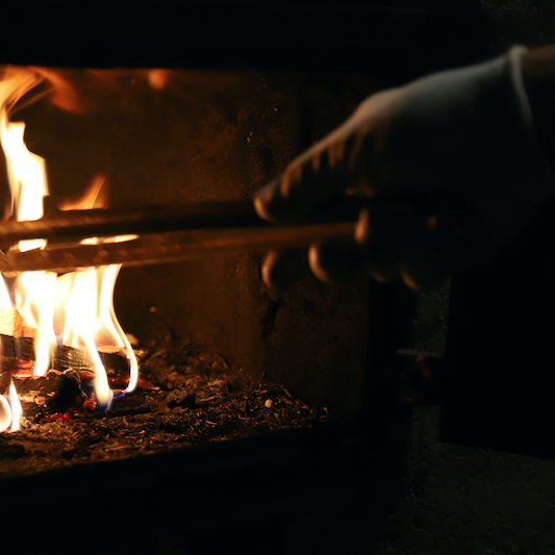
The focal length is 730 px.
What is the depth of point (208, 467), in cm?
53.7
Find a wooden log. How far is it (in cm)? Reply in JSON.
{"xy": [59, 355], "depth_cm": 69.1}
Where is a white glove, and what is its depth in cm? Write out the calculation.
Pixel: (424, 176)
Edge pixels: (268, 259), (530, 128)
Span in pixels = √((530 - 268)² + (259 - 128)²) = 293 px
True span ≈ 18.4 cm
Distance from the camera = focal length · true span / span in pixels = 730 · 18.4 / 293 = 45.8 cm
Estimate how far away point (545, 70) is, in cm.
44.9
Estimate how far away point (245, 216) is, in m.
0.48
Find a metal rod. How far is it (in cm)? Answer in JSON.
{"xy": [162, 247], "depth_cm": 50.1}
